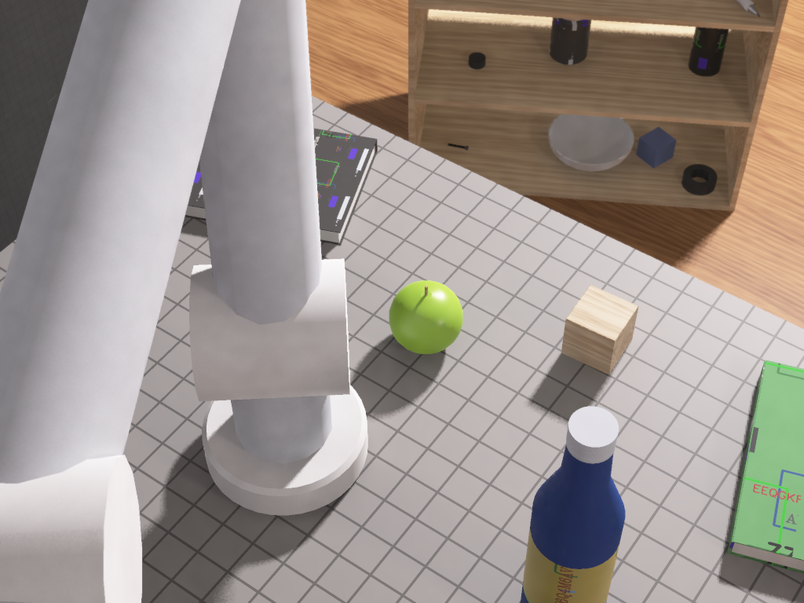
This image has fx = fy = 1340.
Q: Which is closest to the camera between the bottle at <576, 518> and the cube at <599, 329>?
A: the bottle
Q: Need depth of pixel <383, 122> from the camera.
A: about 238.6 cm
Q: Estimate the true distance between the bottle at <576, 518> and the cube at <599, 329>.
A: about 28.2 cm
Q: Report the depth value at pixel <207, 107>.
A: about 68.3 cm
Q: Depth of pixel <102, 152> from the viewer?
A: about 63.9 cm
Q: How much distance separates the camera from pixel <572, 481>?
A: about 82.3 cm
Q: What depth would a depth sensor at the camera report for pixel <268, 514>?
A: about 103.0 cm
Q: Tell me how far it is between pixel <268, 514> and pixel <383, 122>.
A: about 144.0 cm
